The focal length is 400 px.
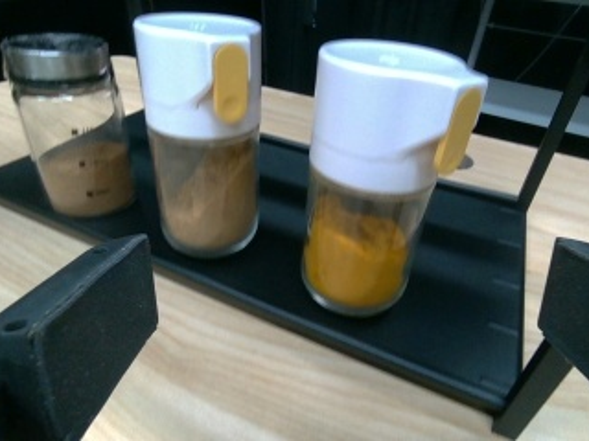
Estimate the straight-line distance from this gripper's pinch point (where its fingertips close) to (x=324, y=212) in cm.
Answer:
5.9

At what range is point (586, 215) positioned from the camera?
0.281 meters

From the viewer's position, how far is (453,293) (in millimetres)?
209

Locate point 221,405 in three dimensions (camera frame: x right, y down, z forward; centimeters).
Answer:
(-3.0, 7.6, 16.5)

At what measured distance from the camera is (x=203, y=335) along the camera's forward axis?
0.635ft

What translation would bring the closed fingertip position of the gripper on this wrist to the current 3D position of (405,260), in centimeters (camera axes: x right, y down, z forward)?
(3.8, 1.2, 7.0)

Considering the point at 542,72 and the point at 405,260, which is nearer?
the point at 405,260

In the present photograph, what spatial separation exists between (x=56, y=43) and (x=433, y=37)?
168.9cm

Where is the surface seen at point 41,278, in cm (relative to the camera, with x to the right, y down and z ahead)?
(-13.9, 3.2, 22.4)

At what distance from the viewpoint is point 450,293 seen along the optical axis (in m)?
0.209

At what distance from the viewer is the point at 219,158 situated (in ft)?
0.612

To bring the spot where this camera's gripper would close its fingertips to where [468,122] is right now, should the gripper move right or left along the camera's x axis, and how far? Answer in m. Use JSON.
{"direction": "right", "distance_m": 0.047}

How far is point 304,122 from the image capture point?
16.29 inches

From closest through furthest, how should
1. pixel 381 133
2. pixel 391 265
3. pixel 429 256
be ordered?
1. pixel 381 133
2. pixel 391 265
3. pixel 429 256

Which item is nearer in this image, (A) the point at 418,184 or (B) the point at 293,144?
(A) the point at 418,184

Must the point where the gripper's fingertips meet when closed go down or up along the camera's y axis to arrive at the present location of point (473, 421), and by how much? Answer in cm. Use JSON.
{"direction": "down", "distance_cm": 7.6}

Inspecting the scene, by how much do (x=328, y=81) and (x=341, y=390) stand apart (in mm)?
126

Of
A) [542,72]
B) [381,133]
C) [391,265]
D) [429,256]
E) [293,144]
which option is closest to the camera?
[381,133]

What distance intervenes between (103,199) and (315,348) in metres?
0.156

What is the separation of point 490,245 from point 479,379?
0.348 feet

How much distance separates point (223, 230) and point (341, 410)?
0.103 metres

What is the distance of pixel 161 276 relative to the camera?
224 mm

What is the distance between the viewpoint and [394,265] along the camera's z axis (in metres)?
0.178

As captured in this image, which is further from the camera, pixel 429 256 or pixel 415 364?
pixel 429 256

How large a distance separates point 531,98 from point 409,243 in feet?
5.164

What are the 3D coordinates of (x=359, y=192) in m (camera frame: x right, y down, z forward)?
(0.025, -0.011, 0.153)

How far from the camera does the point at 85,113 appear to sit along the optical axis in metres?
0.219
